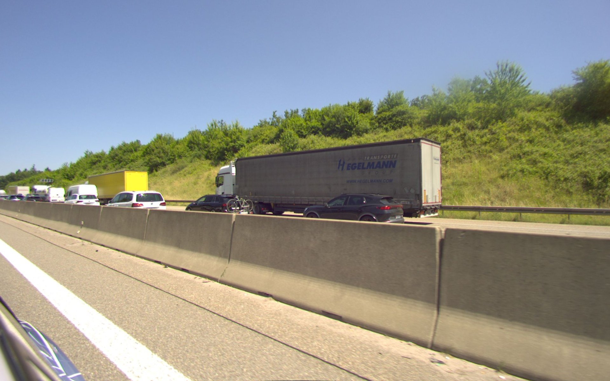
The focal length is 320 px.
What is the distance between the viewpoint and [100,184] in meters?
42.0

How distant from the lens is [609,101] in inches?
942

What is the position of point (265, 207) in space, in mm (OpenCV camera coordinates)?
(-2252, 1130, 20644)

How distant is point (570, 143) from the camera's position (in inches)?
896

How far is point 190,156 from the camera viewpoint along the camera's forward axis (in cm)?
6925

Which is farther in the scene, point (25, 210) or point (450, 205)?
point (25, 210)

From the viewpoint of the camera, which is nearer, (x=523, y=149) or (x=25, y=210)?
(x=25, y=210)

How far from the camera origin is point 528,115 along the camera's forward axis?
28.3 m

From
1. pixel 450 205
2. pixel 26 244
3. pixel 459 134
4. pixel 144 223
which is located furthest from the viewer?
pixel 459 134

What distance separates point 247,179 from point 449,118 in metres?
22.7

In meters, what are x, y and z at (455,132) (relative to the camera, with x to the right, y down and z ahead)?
(15.10, -5.42, 30.81)

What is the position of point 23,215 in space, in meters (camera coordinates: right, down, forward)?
(-16.97, 1.55, 19.40)

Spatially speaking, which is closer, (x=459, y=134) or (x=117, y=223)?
(x=117, y=223)

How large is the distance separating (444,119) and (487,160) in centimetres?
1017

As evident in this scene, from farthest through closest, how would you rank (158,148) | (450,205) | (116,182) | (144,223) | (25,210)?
(158,148) > (116,182) > (25,210) > (450,205) > (144,223)

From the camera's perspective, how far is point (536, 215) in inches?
667

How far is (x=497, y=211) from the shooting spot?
58.3 feet

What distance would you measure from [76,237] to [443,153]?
15.1 meters

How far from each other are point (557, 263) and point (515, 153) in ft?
87.8

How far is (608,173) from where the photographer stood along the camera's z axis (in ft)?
60.2

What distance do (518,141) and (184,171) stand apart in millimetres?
52399

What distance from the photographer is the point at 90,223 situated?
10.6 meters

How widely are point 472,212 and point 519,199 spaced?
13.1 ft
